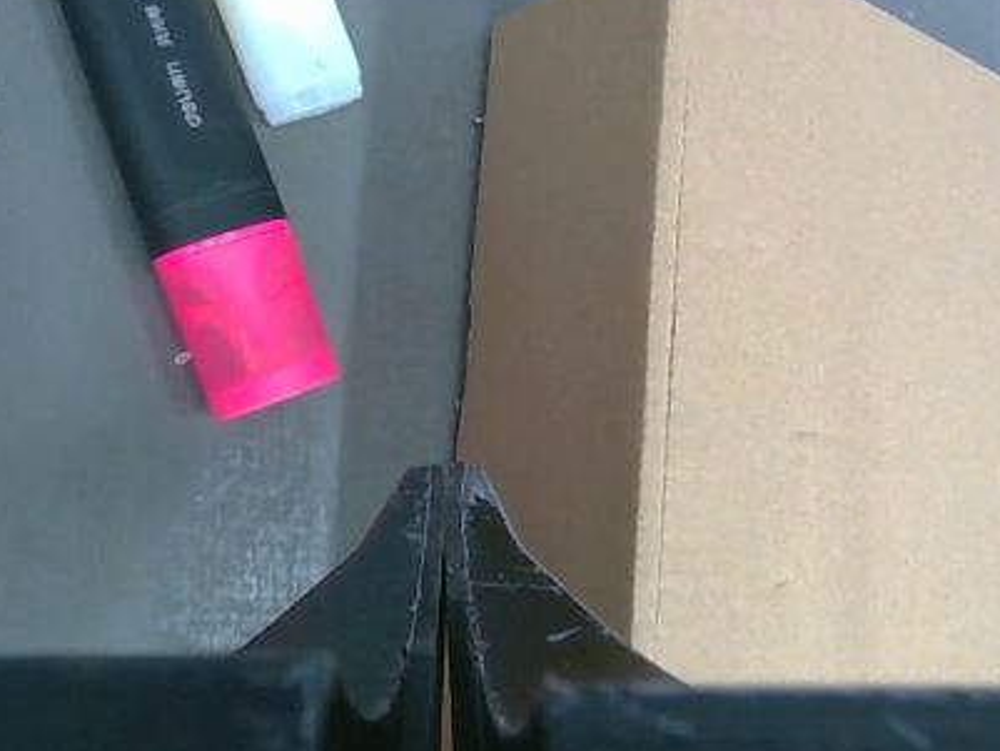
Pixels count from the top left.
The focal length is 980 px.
After mirroring the image left-to-right, is the pink cap at (x=240, y=295) on the left or right side?
A) left
B) right
Answer: B
If you read the photo like a line of English text, does the pink cap at (x=240, y=295) come before or after the middle?
A) before
B) after
Answer: A
